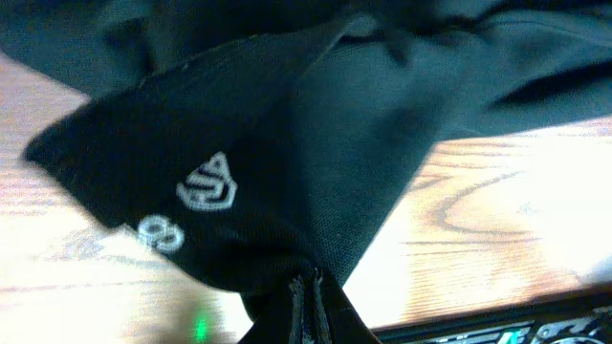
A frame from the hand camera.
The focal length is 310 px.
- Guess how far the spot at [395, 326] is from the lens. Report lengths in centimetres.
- About 35.9cm.
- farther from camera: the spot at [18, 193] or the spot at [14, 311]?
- The spot at [14, 311].
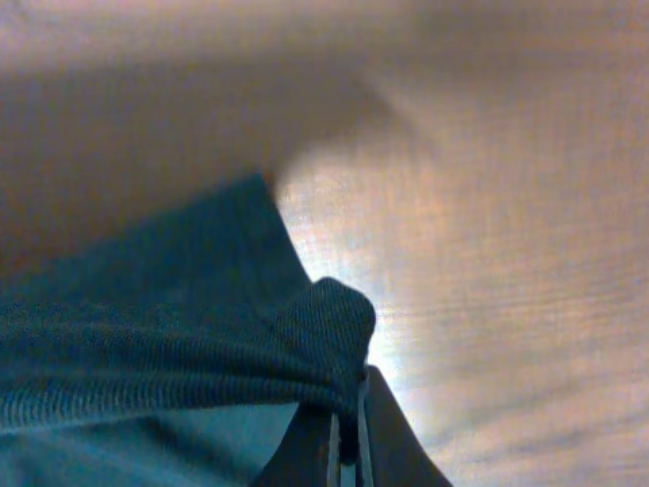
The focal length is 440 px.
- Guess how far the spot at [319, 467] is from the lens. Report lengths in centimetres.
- About 6.3cm.
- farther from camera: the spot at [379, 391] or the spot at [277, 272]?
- The spot at [277, 272].
